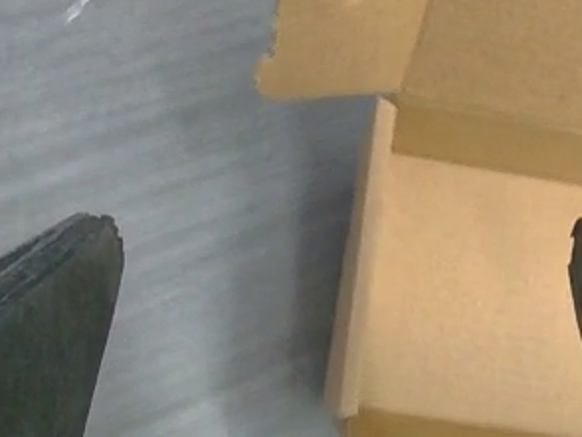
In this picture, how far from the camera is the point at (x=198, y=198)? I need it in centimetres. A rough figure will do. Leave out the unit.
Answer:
27
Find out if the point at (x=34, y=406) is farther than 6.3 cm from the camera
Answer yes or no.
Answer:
Yes.
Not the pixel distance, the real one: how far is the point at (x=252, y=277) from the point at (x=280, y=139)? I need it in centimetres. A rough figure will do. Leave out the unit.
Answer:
5
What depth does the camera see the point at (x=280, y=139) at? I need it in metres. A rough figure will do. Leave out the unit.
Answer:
0.28
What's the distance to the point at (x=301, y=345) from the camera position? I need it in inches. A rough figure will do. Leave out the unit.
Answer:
10
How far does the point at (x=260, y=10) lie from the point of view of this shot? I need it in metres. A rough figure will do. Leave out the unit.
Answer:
0.29
